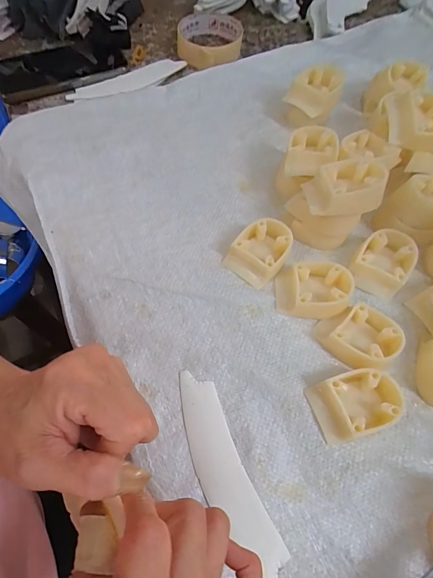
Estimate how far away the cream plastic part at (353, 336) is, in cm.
27.4
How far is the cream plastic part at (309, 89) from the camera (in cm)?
37.1
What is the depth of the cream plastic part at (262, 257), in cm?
30.7
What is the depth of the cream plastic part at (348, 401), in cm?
25.2
